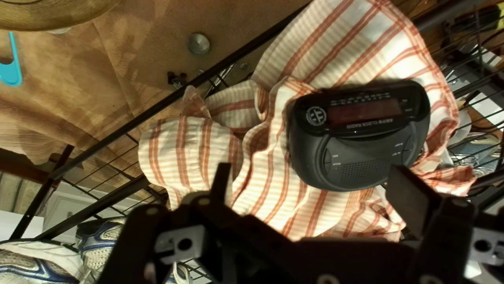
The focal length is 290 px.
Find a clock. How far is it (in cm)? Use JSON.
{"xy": [358, 138], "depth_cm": 26.5}
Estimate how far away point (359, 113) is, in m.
0.269
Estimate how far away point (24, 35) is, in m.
0.524
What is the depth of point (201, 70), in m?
0.595
